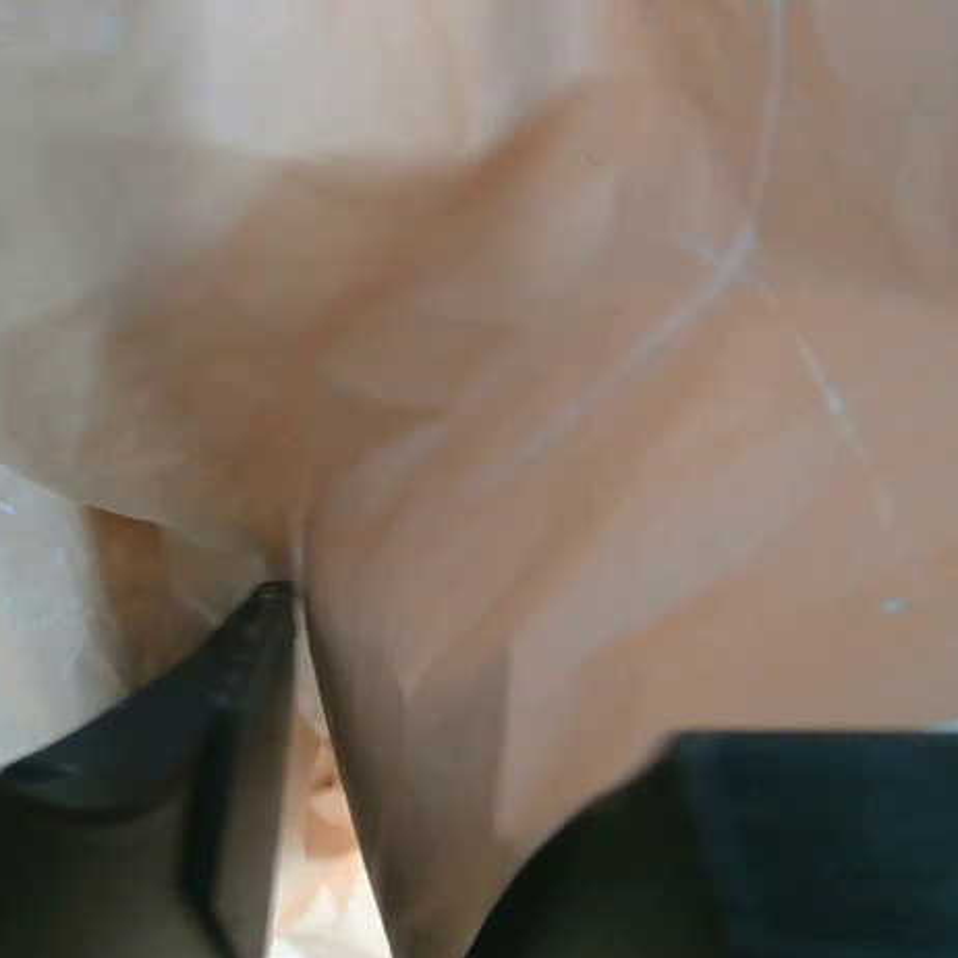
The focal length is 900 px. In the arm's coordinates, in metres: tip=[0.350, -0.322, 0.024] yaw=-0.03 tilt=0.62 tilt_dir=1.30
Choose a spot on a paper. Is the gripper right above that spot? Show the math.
Paper: pixel (654, 332)
Going straight down, the gripper lands at: (345, 609)
Gap right in the picture ~ 0.052 m
Gap up in the picture ~ 0.046 m
Picture right, in the arm's axes = (cos(yaw), sin(yaw)) = (cos(-0.03), sin(-0.03)) = (1.000, -0.030)
Picture up, in the arm's axes = (-sin(yaw), cos(yaw)) = (0.030, 1.000)
Move = gap right * picture right + gap up * picture up = 0.052 * (1.000, -0.030) + 0.046 * (0.030, 1.000) = (0.053, 0.044) m
New position = tip + move = (0.350, -0.322) + (0.053, 0.044) = (0.403, -0.278) m
Length of the move = sqrt(0.053**2 + 0.044**2) = 0.069 m
Lined up (within 0.02 m)? 0.069 >= 0.02, so no
